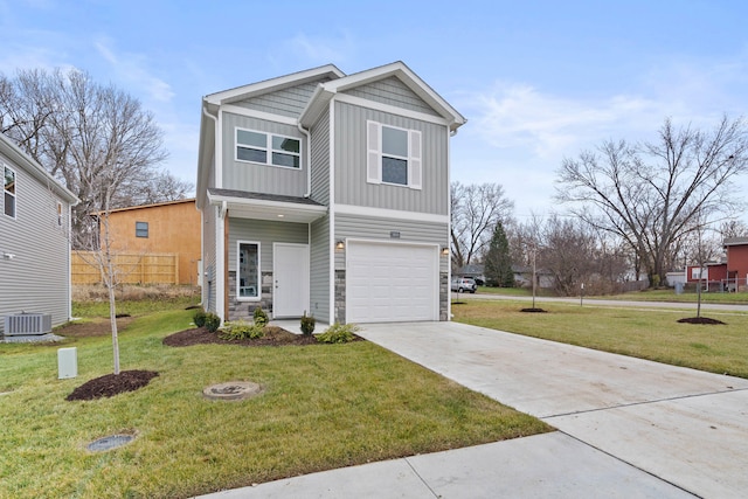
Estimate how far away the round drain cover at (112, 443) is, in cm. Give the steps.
Edges: (86, 448), (134, 436)
Physical size ≈ 37.7 cm
Size in pixels = √((134 − 86)² + (448 − 436)²) = 49 px
Focal length ≈ 380 px
Distance = focal length × physical size ÷ size in pixels = 380 × 37.7 ÷ 49 = 292.4 cm
